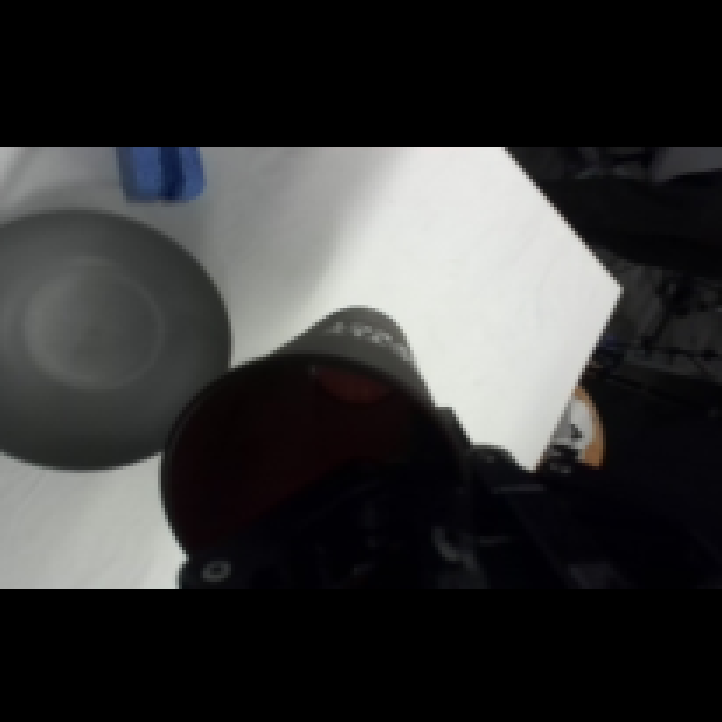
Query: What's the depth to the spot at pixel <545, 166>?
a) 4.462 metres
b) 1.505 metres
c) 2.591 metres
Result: b) 1.505 metres
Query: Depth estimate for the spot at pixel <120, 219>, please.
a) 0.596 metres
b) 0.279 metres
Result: b) 0.279 metres
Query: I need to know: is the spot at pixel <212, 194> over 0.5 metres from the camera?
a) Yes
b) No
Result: b) No
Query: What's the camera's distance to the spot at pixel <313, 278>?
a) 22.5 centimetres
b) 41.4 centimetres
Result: b) 41.4 centimetres
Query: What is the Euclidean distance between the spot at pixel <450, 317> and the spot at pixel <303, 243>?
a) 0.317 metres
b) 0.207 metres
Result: b) 0.207 metres
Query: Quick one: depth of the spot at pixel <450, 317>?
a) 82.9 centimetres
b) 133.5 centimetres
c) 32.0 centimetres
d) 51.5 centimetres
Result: d) 51.5 centimetres
